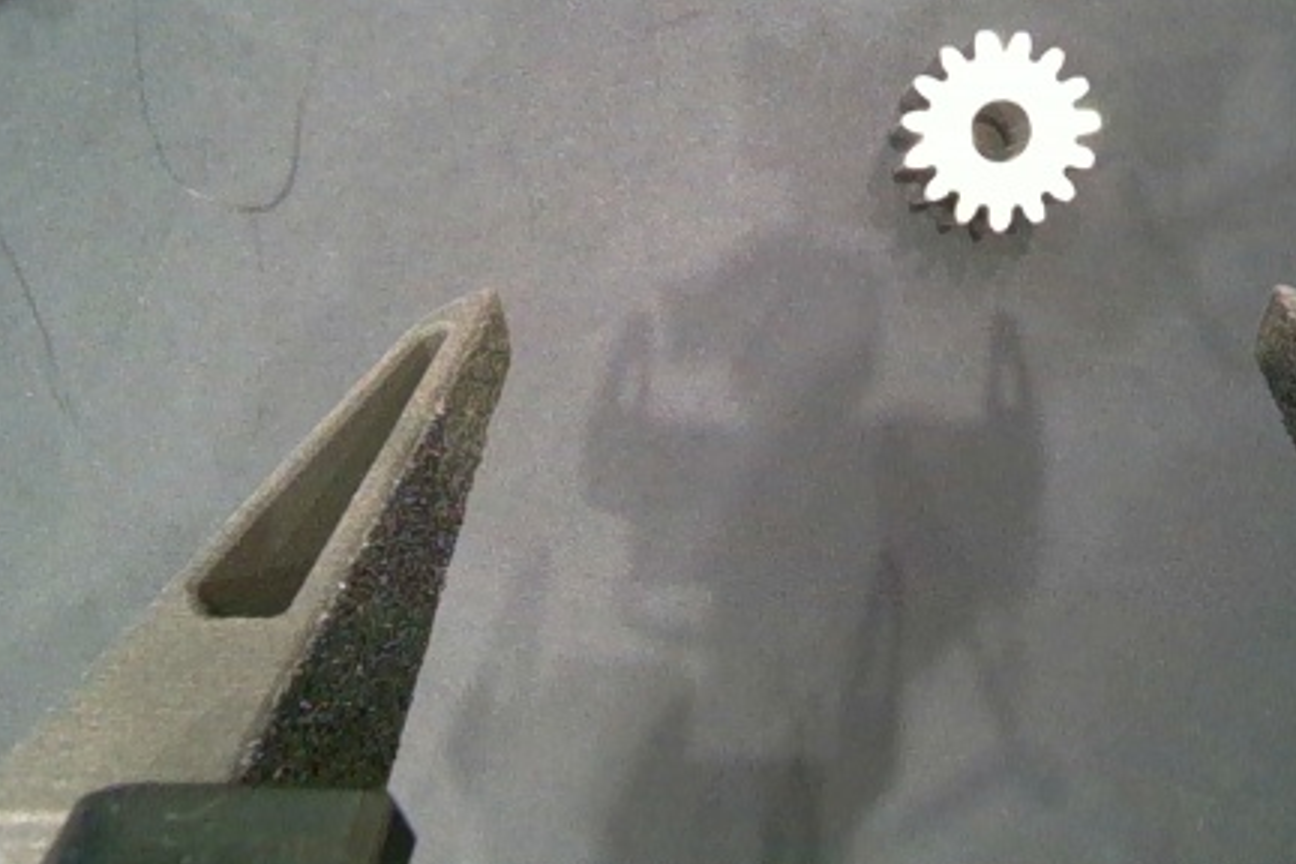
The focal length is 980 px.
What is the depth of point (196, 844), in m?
0.061
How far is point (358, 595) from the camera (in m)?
0.083
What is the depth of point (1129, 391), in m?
0.285
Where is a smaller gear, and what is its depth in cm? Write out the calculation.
Position in the image: (997, 121)
Edges: (907, 107), (1093, 154)
Size in pixels = sqrt((1093 - 907)^2 + (154 - 107)^2) = 192 px
Actual size: about 4.9 cm
Depth = focal length * actual size / size in pixels = 980 * 4.9 / 192 = 25.0 cm
